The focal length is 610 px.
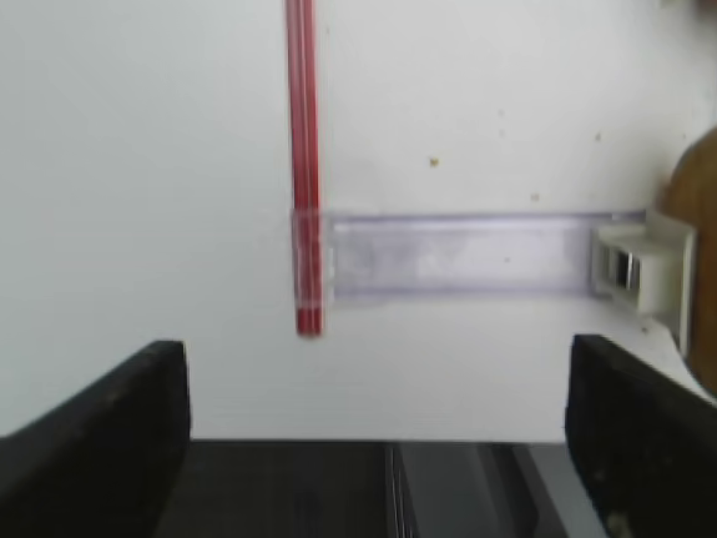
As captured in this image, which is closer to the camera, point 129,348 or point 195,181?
point 195,181

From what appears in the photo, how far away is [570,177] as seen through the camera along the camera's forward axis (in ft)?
0.793

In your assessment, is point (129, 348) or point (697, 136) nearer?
point (697, 136)

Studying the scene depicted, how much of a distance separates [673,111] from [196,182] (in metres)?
0.191

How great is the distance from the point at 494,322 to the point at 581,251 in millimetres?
46

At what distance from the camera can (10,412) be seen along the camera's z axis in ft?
0.914

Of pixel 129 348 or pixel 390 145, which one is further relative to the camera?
pixel 129 348

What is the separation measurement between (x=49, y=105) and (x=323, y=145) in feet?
0.357

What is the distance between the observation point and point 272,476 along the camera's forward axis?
0.749 metres

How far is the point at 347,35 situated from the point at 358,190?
0.196ft

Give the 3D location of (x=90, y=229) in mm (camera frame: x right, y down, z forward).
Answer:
(-110, -17, 255)

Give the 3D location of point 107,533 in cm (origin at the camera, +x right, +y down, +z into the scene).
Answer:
(-3.6, 3.8, 9.1)

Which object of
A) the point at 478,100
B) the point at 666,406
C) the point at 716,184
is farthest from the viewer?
the point at 478,100

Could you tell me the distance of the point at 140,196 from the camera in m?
0.251

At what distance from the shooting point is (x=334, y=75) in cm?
23.5

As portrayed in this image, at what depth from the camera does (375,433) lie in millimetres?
273

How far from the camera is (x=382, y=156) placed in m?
0.243

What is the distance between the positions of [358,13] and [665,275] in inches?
5.70

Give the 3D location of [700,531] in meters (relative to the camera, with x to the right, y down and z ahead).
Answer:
(0.042, 0.032, 0.077)

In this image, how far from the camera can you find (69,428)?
8.5cm

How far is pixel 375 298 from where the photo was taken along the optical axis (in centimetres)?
25.8

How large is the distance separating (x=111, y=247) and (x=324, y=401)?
11.1 cm

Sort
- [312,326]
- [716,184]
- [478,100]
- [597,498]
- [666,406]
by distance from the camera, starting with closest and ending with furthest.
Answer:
[666,406] < [597,498] < [716,184] < [478,100] < [312,326]
